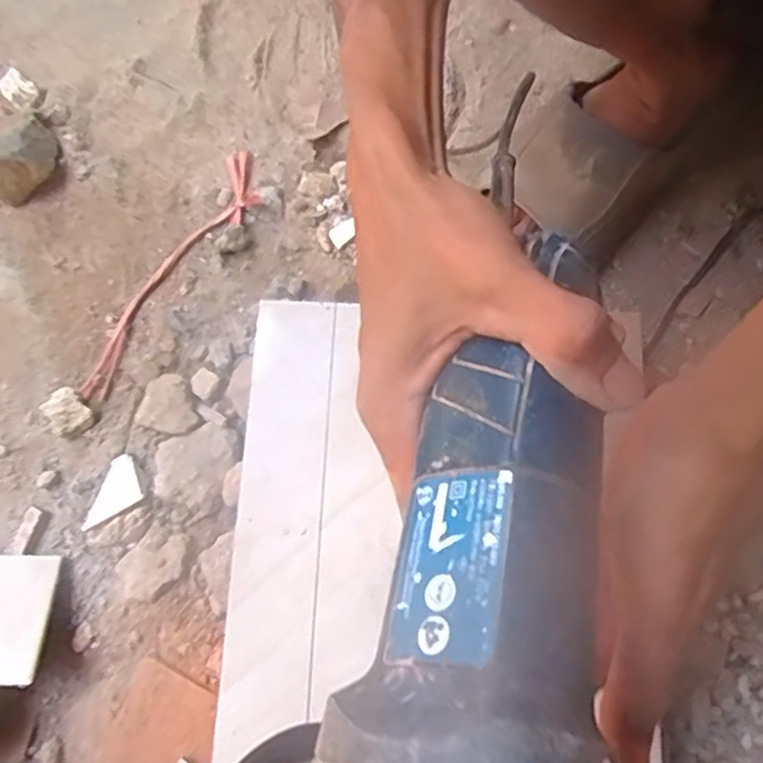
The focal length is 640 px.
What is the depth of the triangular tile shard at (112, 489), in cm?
53.5
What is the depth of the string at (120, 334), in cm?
56.9
